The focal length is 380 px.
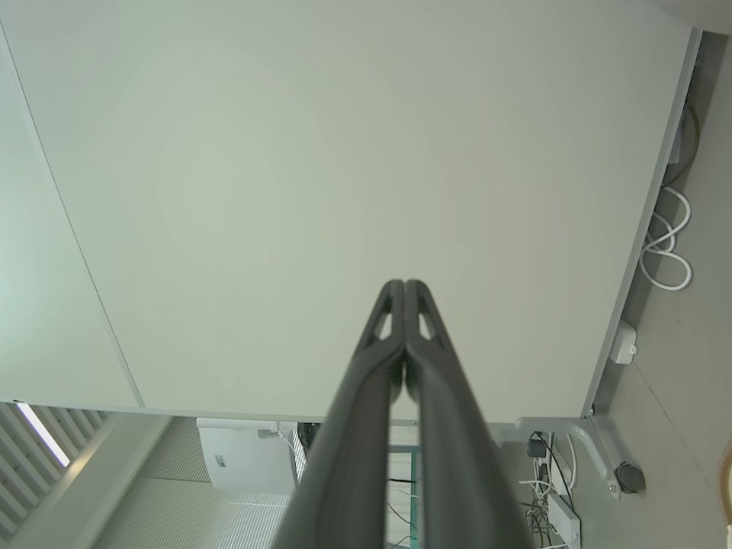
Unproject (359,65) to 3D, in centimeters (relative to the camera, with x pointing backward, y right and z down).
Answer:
(-60.7, -1.1, -34.2)

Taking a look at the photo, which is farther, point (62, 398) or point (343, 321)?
point (62, 398)

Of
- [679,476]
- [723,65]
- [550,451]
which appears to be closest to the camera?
[723,65]

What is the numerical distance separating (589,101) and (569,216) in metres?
0.21

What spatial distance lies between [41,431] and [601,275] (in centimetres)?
344.0

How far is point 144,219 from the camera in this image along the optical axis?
785mm

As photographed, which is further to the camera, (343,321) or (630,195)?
(343,321)

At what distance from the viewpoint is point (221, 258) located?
810 millimetres

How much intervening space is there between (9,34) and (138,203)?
0.33m

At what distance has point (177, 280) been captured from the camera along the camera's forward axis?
0.85 meters

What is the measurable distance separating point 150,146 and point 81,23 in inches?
8.17

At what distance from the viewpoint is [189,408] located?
1039 mm

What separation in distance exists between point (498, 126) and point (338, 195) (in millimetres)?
313

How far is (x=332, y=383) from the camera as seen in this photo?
3.105ft

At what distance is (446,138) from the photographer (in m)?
0.64

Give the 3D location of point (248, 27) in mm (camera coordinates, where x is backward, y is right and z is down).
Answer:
(-602, -186, -391)

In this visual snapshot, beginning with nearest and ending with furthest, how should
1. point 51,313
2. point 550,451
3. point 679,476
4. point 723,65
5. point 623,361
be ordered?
1. point 723,65
2. point 679,476
3. point 623,361
4. point 51,313
5. point 550,451

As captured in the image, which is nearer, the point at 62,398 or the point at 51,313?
the point at 51,313

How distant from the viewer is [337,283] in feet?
2.65

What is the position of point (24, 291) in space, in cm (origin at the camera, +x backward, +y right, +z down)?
(-91.5, -78.4, 3.9)

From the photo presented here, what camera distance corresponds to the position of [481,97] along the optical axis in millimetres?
603

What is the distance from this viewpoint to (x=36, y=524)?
2415mm

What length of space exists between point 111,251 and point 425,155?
680mm
